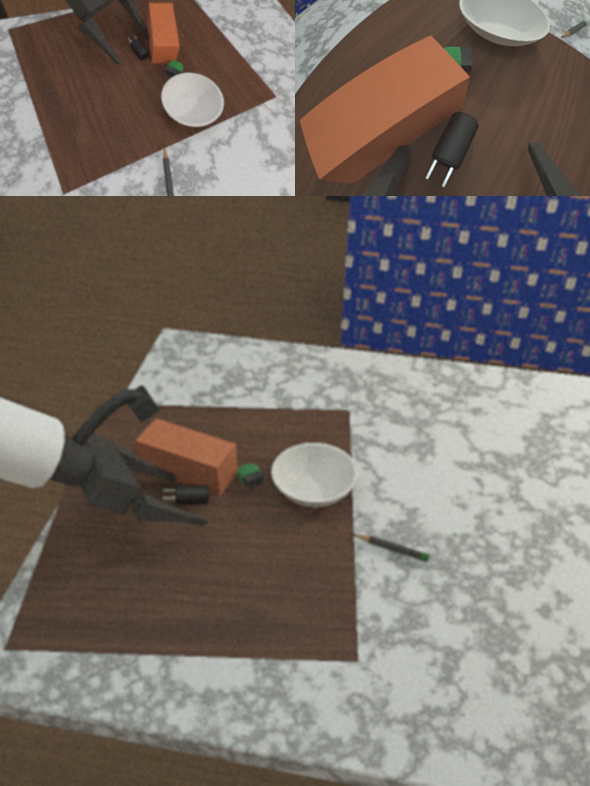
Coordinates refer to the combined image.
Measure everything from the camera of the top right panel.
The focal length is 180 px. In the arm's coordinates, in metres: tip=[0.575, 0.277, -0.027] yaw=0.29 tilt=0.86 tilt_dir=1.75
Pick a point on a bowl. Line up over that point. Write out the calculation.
Bowl: pixel (504, 16)
Going straight down, the gripper lands at: (468, 148)
Offset right in the image ≈ 0.052 m
Offset up in the image ≈ 0.171 m
Image right, in the arm's axes = (cos(yaw), sin(yaw)) = (cos(0.29), sin(0.29)) = (0.958, 0.286)
Image up, in the arm's axes = (-sin(yaw), cos(yaw)) = (-0.286, 0.958)
Move = offset right × image right + offset up × image up = 0.052 × (0.958, 0.286) + 0.171 × (-0.286, 0.958) = (0.001, 0.179) m
New position = tip + move = (0.575, 0.277) + (0.001, 0.179) = (0.576, 0.456) m
Length of the move = √(0.001² + 0.179²) = 0.179 m
Lined up before moving (within 0.02 m)? 0.179 ≥ 0.02, so no
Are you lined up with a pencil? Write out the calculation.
Pencil: pixel (574, 29)
Going straight down, the gripper lands at: (468, 148)
Offset right in the image ≈ 0.161 m
Offset up in the image ≈ 0.169 m
Image right, in the arm's axes = (cos(yaw), sin(yaw)) = (cos(0.29), sin(0.29)) = (0.958, 0.286)
Image up, in the arm's axes = (-sin(yaw), cos(yaw)) = (-0.286, 0.958)
Move = offset right × image right + offset up × image up = 0.161 × (0.958, 0.286) + 0.169 × (-0.286, 0.958) = (0.106, 0.208) m
New position = tip + move = (0.575, 0.277) + (0.106, 0.208) = (0.681, 0.485) m
Length of the move = √(0.106² + 0.208²) = 0.233 m
Lined up (within 0.02 m)? 0.233 ≥ 0.02, so no
